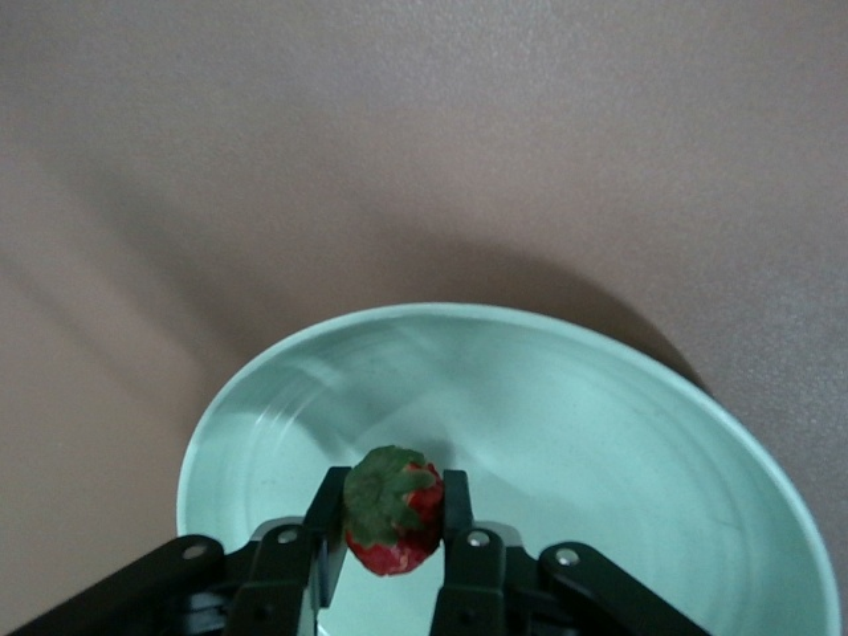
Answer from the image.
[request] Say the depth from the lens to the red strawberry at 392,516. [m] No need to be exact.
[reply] 0.14 metres
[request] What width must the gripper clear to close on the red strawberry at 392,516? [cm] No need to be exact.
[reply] 3 centimetres
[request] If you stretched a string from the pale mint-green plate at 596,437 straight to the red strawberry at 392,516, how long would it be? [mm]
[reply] 64 millimetres
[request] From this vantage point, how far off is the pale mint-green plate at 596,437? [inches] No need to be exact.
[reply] 6 inches
